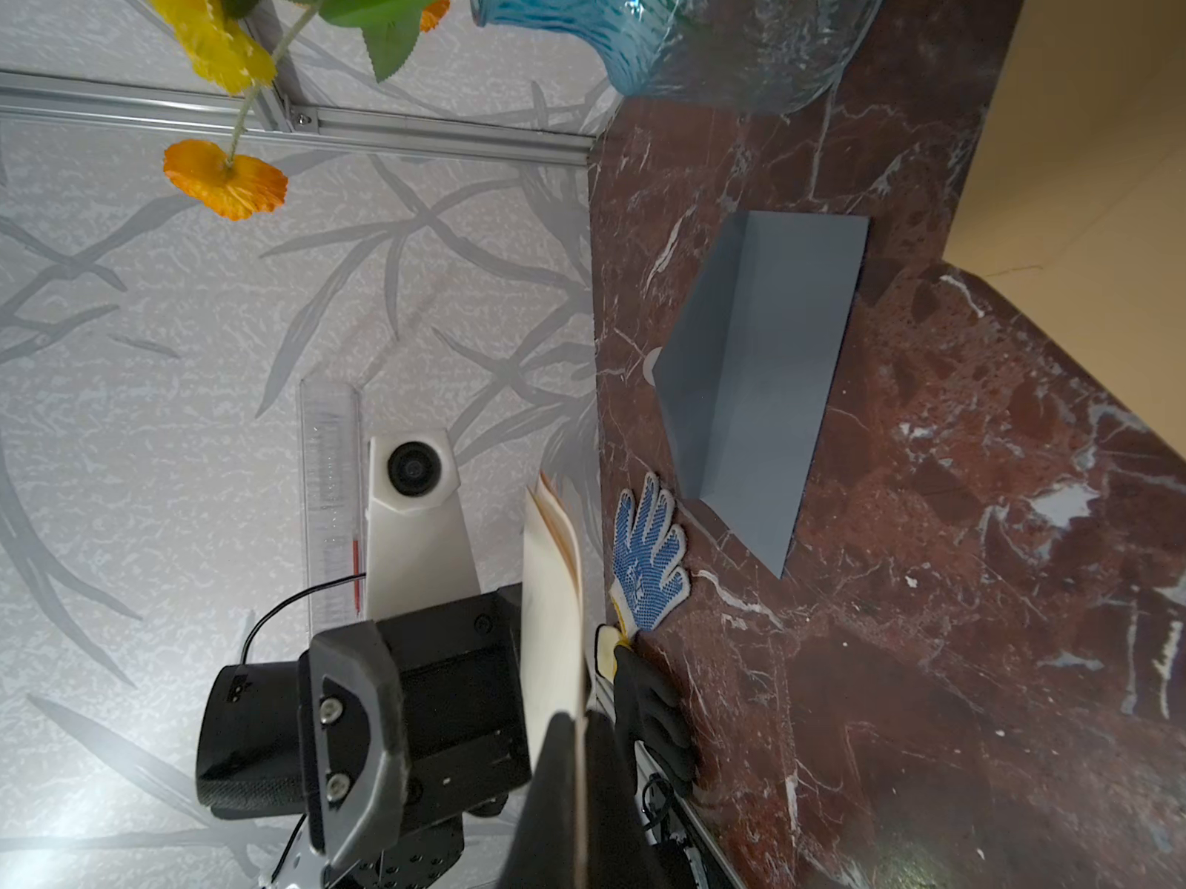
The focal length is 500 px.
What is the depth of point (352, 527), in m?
0.675
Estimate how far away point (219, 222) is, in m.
0.619
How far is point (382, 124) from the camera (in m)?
0.641
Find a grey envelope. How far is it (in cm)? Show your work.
Location: (743, 372)
Endpoints: (710, 506), (783, 213)
Size in pixels = √((783 - 710)² + (506 - 213)²) = 302 px
Actual size ≈ 21.6 cm
Depth = focal length × actual size / size in pixels = 500 × 21.6 / 302 = 35.8 cm
